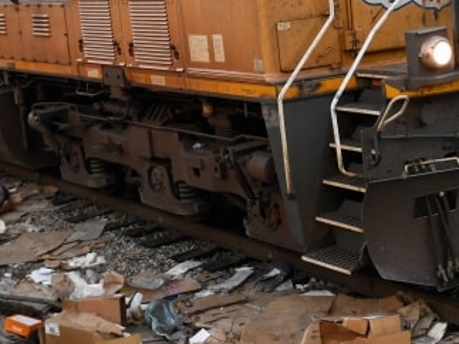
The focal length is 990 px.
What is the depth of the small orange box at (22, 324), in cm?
675.8
